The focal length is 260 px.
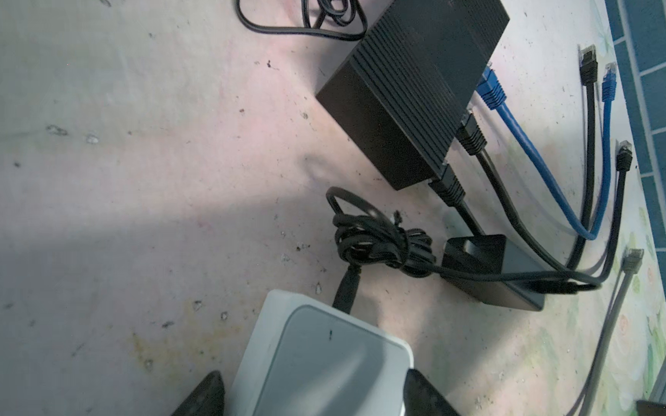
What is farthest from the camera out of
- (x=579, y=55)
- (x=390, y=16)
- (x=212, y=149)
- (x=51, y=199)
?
(x=579, y=55)

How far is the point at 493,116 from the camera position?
0.763 ft

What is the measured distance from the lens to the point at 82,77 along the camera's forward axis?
85 mm

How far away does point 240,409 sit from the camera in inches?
2.98

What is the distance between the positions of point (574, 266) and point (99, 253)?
14.52 inches

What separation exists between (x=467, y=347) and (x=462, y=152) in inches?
4.98

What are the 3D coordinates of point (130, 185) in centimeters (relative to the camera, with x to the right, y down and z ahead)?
(-7.2, -0.7, 8.6)

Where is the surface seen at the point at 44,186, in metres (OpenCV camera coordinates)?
(-0.091, -0.007, 0.074)

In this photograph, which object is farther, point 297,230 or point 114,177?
point 297,230

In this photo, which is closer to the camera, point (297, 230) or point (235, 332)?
point (235, 332)

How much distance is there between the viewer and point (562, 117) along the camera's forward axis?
0.31 m

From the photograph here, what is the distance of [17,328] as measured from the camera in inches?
2.53

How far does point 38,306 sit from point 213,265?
51mm

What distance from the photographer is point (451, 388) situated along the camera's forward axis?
6.20 inches

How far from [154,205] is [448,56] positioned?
16.1 centimetres

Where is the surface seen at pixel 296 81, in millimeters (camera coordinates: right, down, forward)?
(-19, -57, 131)

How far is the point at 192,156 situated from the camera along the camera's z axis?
99 mm

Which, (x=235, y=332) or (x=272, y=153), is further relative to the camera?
(x=272, y=153)

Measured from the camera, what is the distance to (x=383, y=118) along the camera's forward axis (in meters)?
0.12

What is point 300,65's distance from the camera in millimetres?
134

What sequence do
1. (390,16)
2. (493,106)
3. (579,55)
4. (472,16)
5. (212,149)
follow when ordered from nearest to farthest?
(212,149) < (390,16) < (472,16) < (493,106) < (579,55)

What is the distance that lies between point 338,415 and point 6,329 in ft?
0.35

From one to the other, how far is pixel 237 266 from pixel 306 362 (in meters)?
0.04
